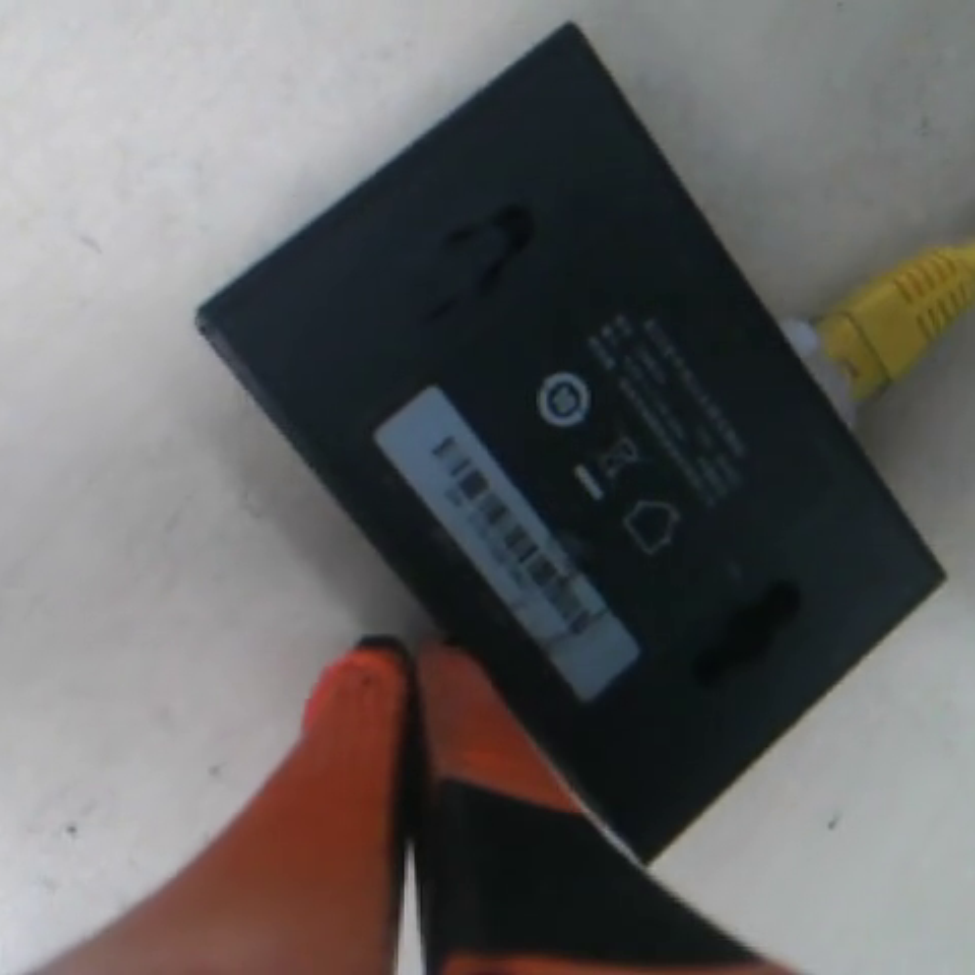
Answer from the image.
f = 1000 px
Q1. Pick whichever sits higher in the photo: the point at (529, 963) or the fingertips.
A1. the fingertips

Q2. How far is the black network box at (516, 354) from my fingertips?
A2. 4.5cm

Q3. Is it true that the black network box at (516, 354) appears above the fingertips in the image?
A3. yes

